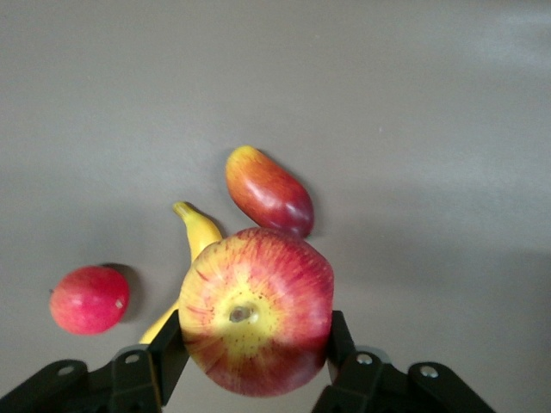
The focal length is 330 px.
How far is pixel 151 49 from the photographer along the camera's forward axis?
1.277 ft

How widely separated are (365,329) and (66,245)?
38.5cm

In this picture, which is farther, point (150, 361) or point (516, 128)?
point (516, 128)

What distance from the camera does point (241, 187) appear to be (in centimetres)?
34.8

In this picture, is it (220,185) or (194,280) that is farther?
(220,185)

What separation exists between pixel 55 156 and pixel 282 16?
32.0 centimetres

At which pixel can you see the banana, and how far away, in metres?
(200,231), 0.377 metres

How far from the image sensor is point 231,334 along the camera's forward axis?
0.128 m

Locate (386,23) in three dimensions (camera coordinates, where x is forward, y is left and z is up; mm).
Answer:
(373, -122, 211)

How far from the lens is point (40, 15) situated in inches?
15.44

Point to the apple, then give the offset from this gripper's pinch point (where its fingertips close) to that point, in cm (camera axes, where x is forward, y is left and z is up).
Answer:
(256, 311), offset (-3.7, -0.2, 2.4)

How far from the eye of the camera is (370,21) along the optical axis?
1.227ft

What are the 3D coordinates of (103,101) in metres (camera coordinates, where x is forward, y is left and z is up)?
(0.397, 0.209, 0.130)

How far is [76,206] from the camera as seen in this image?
0.410m

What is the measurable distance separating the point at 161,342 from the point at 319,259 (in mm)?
71

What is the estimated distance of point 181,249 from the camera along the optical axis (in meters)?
0.409

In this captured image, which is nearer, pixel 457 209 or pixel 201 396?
pixel 457 209

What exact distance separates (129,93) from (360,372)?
401 millimetres

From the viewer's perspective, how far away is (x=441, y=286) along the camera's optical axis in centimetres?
39.6
